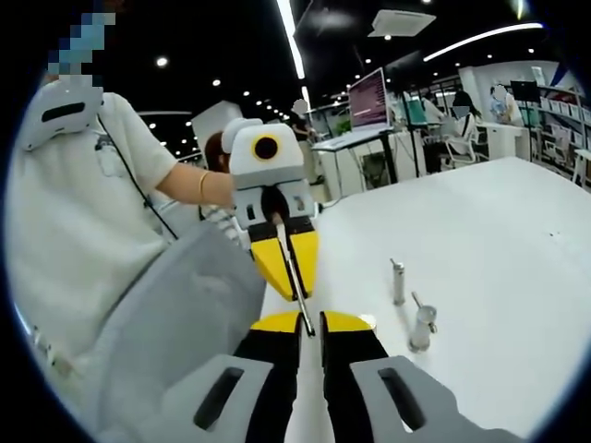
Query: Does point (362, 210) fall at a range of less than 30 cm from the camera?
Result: no
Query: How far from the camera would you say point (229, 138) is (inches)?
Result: 7.3 in
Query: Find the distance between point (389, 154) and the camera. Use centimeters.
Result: 81.4 cm
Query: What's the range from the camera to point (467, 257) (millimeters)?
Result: 233 mm
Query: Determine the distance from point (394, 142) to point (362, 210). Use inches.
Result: 67.8 in
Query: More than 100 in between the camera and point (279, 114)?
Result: yes
